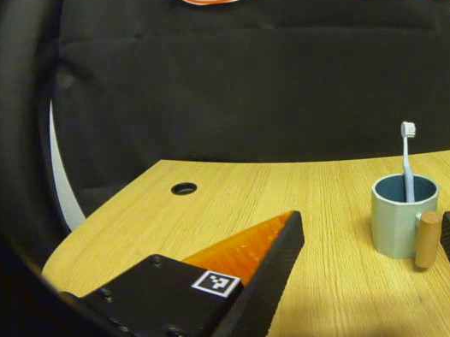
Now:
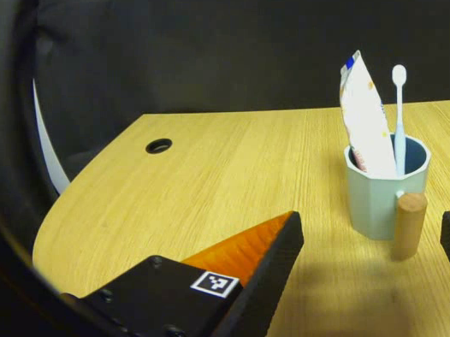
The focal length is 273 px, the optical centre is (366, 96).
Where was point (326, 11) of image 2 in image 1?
[340, 74]
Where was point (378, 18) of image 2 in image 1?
[385, 79]
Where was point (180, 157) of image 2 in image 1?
[207, 200]
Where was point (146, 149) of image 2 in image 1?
[171, 190]
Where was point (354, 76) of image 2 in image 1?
moved
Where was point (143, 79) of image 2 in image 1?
[164, 126]
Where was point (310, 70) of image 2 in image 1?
[326, 126]
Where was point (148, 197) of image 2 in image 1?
[179, 233]
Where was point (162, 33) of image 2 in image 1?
[187, 85]
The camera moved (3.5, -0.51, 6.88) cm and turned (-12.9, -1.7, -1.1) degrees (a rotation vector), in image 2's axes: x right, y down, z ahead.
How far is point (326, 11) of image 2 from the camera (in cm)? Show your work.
Match in image 1: (340, 74)
Lens distortion: too large to triangulate
Depth ≈ 44.1 cm
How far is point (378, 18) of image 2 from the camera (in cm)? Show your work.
Match in image 1: (385, 79)
Lens distortion: too large to triangulate
Depth ≈ 46.1 cm
